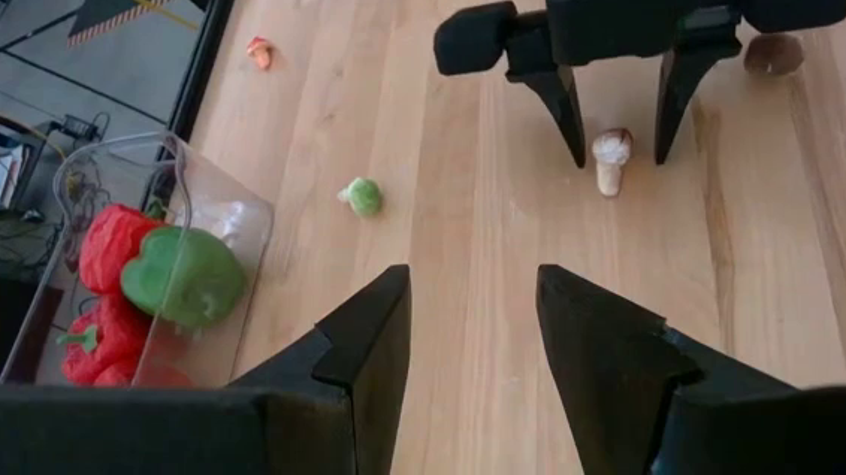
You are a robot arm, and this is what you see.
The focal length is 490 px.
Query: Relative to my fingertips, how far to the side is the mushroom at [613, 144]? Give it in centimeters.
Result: right 9.7
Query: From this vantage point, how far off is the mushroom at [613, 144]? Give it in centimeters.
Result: 28.3
